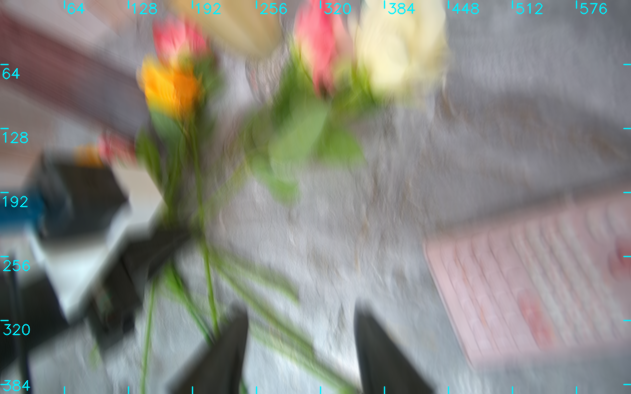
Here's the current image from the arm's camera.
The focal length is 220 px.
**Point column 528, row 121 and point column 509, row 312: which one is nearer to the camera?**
point column 509, row 312

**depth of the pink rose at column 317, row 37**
20.1 cm

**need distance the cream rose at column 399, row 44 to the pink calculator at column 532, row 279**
17.4 cm

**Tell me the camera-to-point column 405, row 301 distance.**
19.0 cm

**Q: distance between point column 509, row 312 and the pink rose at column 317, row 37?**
25.1 cm

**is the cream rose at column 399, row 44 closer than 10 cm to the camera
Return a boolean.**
false

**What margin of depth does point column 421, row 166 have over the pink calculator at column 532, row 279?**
5.3 cm

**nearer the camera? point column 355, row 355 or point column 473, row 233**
point column 473, row 233

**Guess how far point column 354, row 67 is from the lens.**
17.8 cm

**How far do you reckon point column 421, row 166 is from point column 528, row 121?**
8.3 cm

